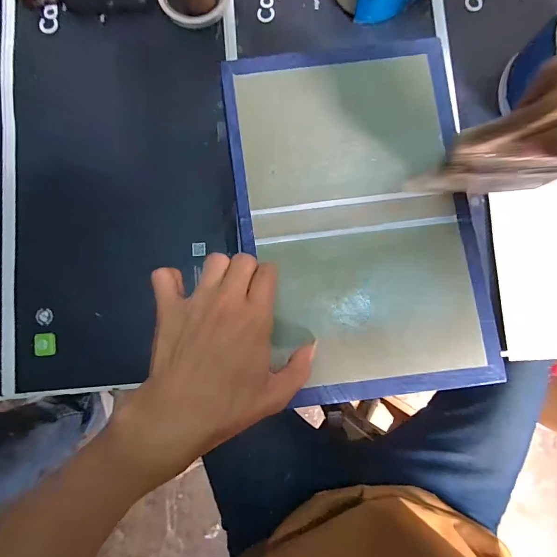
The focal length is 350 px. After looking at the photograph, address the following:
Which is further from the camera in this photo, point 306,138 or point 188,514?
point 188,514

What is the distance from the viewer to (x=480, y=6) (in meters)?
0.480

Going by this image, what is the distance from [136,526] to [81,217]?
3.915 ft

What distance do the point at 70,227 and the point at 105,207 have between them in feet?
0.168

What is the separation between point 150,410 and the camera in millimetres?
209

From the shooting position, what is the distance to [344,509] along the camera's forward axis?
1.365 ft

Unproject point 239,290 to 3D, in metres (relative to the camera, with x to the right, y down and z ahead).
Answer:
(-0.028, 0.008, 0.246)

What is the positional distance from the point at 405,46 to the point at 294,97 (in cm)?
13.4

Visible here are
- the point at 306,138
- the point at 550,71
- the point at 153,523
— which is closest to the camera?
the point at 550,71

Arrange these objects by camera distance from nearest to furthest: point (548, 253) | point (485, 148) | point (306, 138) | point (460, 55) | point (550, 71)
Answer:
point (550, 71)
point (485, 148)
point (306, 138)
point (460, 55)
point (548, 253)

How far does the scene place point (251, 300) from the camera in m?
0.247

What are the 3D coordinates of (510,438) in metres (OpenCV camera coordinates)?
(0.321, 0.222, 0.481)

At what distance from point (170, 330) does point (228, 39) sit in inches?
17.36

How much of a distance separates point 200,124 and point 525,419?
2.040ft

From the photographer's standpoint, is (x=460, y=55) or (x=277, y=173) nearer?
(x=277, y=173)

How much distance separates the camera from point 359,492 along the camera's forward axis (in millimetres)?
420

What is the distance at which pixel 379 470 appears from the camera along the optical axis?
1.706ft

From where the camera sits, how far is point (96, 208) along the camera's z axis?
476mm

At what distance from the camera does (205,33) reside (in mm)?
477

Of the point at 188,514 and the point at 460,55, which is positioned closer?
the point at 460,55

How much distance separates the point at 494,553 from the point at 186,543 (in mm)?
1122

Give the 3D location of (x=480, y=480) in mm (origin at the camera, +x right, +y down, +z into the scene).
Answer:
(273, 274, 472)

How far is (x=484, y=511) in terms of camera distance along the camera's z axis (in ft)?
1.497
